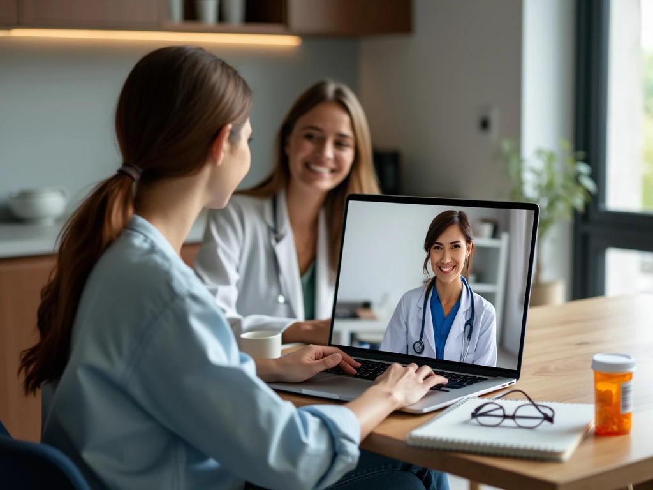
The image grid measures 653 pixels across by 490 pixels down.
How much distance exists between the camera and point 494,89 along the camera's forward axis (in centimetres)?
334

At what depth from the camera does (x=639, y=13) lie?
311 centimetres

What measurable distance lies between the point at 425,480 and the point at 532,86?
212 cm

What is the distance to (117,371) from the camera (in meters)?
1.05

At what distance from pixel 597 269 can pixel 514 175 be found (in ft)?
1.84

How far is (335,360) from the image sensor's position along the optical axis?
140cm

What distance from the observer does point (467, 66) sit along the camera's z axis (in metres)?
3.45

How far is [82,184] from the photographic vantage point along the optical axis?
10.9 feet

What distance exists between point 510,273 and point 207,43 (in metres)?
2.50

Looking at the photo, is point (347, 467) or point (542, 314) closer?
point (347, 467)

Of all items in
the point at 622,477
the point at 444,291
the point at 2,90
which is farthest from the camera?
the point at 2,90

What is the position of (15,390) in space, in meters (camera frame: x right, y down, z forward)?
(-1.03, 0.48, 2.74)

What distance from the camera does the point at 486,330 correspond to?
1335 millimetres

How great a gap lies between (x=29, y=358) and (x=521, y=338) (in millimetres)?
774

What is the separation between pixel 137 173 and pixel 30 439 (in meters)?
1.84

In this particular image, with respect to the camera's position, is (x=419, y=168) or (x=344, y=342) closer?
(x=344, y=342)

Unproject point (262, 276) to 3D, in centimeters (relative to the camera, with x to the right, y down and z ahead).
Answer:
(-17, 8, 215)

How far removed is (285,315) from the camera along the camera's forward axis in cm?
213

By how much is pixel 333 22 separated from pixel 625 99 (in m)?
1.24

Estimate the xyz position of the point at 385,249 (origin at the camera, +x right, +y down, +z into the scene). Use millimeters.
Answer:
(104, 8, 1452)

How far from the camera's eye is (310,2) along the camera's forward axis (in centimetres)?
346

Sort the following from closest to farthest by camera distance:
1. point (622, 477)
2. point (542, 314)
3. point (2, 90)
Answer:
1. point (622, 477)
2. point (542, 314)
3. point (2, 90)

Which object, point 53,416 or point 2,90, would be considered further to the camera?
point 2,90
